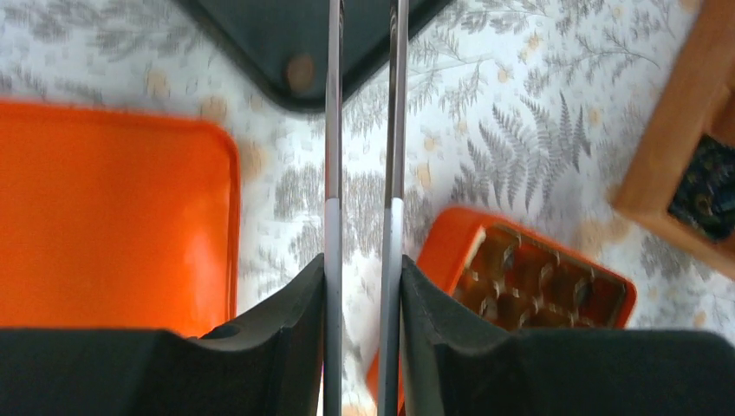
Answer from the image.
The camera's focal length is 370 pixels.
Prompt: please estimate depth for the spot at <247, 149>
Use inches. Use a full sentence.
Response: The picture puts the spot at <247, 149> at a depth of 10.5 inches.

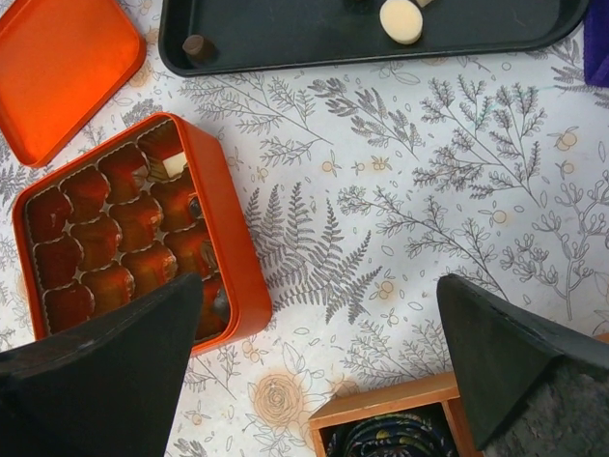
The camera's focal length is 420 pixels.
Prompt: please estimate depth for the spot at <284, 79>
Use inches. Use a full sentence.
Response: The picture puts the spot at <284, 79> at a depth of 14.3 inches.

